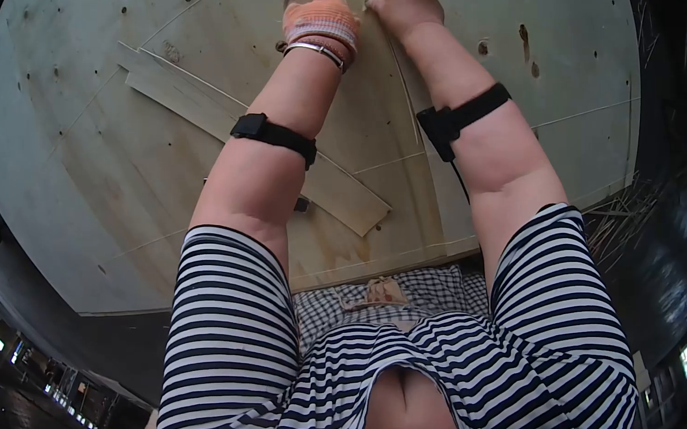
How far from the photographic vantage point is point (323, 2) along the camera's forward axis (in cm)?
27.3

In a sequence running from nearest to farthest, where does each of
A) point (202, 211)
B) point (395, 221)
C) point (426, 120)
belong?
point (202, 211) → point (426, 120) → point (395, 221)

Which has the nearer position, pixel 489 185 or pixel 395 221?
pixel 489 185

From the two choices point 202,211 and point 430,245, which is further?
point 430,245

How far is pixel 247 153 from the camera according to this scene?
0.229 m

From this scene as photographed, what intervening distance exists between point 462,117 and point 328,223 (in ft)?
1.143

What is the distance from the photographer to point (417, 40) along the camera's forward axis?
0.261 metres

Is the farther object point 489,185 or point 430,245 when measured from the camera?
point 430,245

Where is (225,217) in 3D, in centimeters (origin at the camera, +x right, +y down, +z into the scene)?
(-9.6, 0.3, 21.6)

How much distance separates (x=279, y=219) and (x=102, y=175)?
57.6 centimetres

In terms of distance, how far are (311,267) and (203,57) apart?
0.476m

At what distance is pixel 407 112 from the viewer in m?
0.414

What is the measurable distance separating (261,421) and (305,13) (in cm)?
38.8

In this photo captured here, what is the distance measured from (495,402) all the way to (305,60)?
13.35 inches

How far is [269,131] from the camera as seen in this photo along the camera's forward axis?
0.792 ft

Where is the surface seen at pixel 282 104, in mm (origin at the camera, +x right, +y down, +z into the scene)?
(-55, -100, 239)

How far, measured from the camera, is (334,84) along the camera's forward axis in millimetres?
275

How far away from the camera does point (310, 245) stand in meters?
0.581

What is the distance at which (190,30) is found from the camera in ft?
1.084

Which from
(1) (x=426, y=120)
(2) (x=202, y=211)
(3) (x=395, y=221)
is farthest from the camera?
(3) (x=395, y=221)

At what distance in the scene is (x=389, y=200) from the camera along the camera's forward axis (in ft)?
1.663

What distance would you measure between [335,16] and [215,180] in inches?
8.89

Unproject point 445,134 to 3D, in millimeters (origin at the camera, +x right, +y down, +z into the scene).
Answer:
(115, -88, 292)
